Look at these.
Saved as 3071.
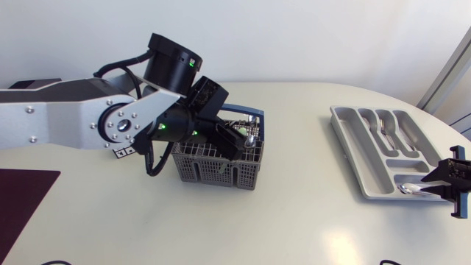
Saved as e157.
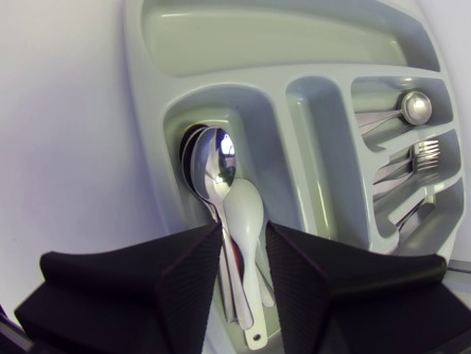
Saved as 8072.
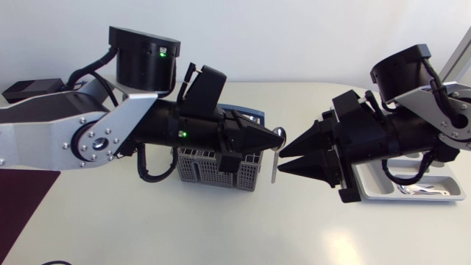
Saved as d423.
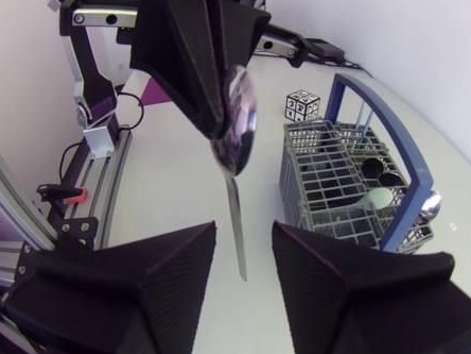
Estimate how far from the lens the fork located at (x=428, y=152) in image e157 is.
23.7cm
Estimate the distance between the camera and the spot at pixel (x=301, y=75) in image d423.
79.9cm
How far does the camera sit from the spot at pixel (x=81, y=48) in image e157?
11.6cm
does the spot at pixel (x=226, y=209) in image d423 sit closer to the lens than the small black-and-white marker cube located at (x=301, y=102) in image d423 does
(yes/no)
Yes
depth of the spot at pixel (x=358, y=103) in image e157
19.8cm
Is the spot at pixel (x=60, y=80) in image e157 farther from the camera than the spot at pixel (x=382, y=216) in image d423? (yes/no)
No
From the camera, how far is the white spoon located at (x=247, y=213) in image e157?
14.5cm
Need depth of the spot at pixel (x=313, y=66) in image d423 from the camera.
88.3cm
